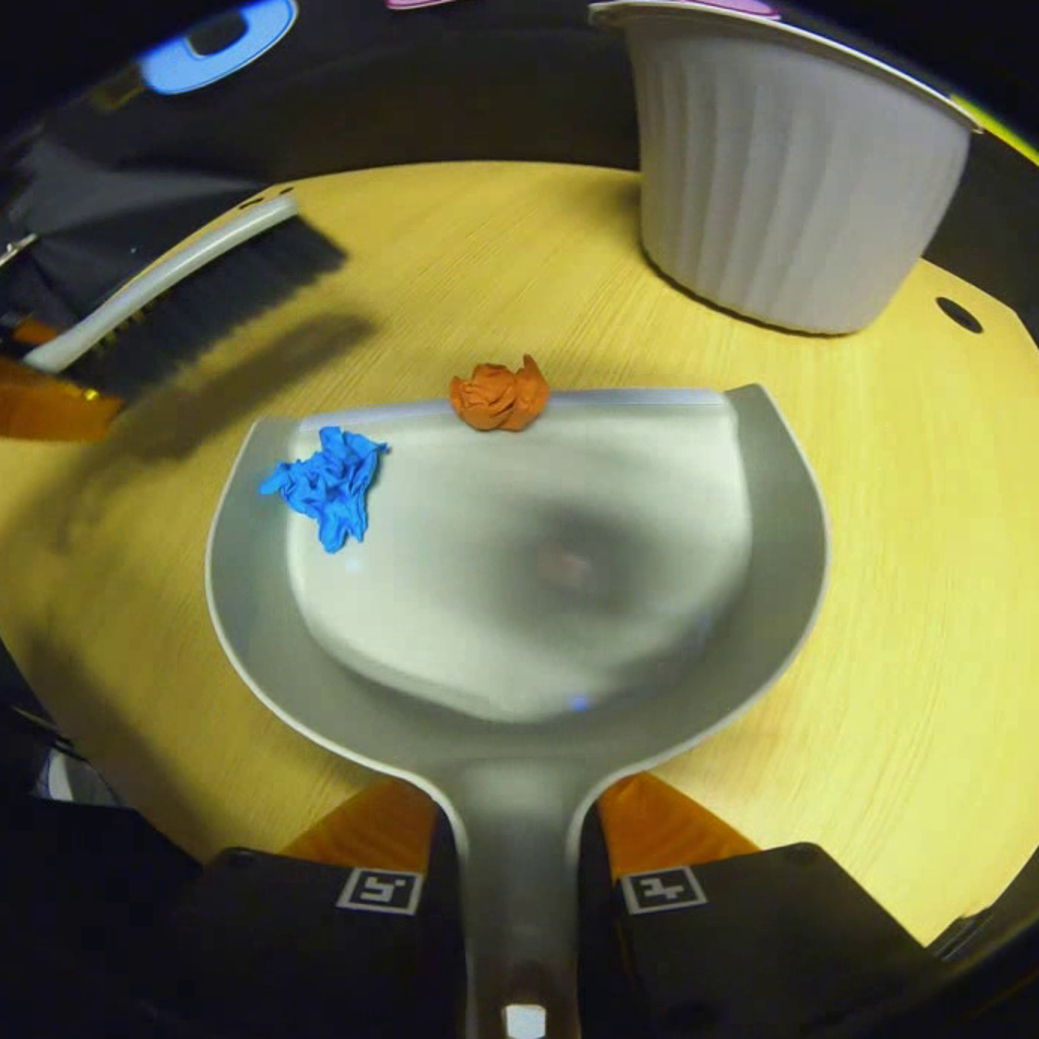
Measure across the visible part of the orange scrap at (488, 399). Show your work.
Actual span ≈ 3.6 cm
Endpoints: (453, 406), (550, 387)
Span in pixels = √((550 - 453)² + (406 - 387)²) = 99 px
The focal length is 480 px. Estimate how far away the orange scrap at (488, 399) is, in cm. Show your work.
Depth = focal length · actual span / span in pixels = 480 · 3.6 / 99 = 17.5 cm
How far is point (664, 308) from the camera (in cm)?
24.1
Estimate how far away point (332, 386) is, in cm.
24.2
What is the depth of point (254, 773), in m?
0.161
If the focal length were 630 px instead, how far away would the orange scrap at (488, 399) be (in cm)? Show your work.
Depth = focal length · actual span / span in pixels = 630 · 3.6 / 99 = 22.9 cm
